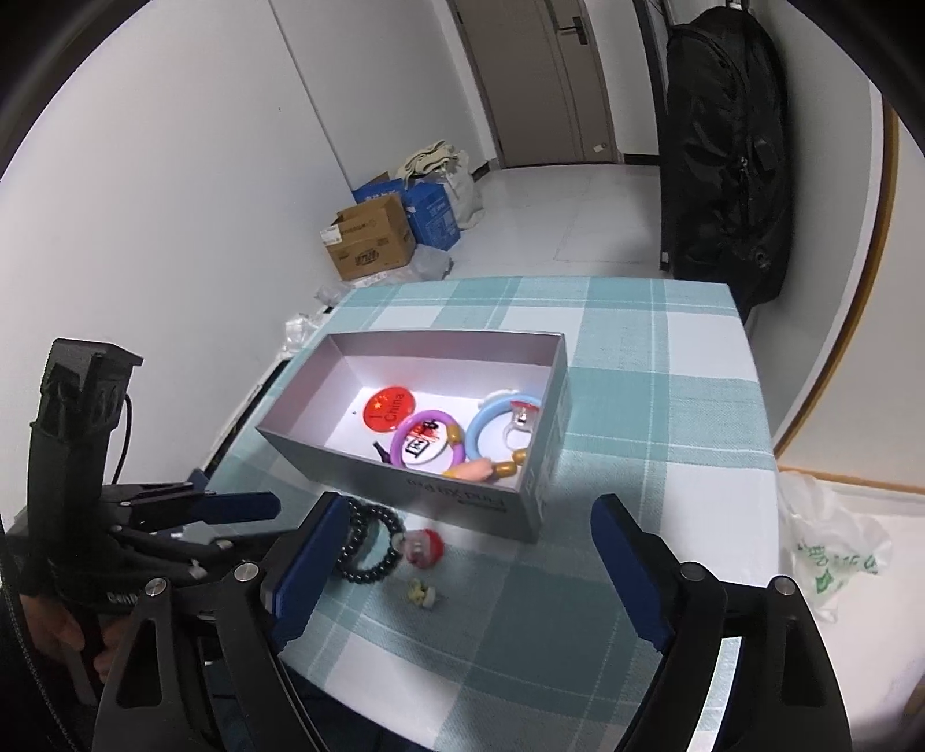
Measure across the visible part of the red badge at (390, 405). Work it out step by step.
Physical size ≈ 4.2 cm
Endpoints: (368, 427), (407, 389)
Apparent size = sqrt((407 - 368)^2 + (427 - 389)^2) = 54 px
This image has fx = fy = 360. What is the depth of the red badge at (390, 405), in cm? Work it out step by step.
Distance = focal length * physical size / apparent size = 360 * 4.2 / 54 = 28.0 cm
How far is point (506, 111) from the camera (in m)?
1.811
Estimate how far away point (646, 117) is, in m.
1.465
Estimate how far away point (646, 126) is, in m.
1.519
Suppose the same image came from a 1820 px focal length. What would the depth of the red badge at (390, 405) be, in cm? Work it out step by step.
Distance = focal length * physical size / apparent size = 1820 * 4.2 / 54 = 141.6 cm
